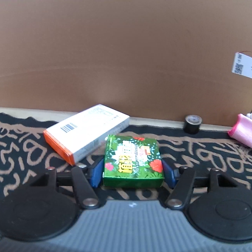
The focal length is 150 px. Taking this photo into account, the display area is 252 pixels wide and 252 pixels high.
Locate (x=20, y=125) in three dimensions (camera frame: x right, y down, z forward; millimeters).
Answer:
(-200, -1, 221)

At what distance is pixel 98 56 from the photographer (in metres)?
0.21

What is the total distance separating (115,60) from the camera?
21.2 centimetres

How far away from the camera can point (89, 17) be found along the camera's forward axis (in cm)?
16.9

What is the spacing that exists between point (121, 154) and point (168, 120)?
15.7 centimetres

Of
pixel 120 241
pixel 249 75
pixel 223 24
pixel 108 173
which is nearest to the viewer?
pixel 120 241

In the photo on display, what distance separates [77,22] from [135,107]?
0.18 metres

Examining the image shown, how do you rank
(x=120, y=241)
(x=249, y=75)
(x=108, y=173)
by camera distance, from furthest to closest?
(x=249, y=75), (x=108, y=173), (x=120, y=241)

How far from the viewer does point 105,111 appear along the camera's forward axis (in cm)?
23.6

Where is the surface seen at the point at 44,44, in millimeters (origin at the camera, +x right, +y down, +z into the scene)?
(-143, -139, 193)

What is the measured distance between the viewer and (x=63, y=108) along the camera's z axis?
0.27 m

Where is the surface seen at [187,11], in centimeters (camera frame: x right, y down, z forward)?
(8.8, -16.9, 15.1)

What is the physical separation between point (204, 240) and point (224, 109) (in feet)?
0.91

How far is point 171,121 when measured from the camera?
261 millimetres

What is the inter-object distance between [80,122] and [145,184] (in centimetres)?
12.8

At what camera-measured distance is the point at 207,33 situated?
16.7 cm

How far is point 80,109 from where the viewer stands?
10.62 inches

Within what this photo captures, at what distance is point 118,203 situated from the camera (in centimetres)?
6.1

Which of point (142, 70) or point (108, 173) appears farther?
point (142, 70)

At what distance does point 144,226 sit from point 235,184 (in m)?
0.07

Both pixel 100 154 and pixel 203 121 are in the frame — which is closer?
pixel 100 154

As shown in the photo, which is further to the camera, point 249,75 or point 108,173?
point 249,75

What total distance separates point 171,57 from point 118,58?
3.27 inches
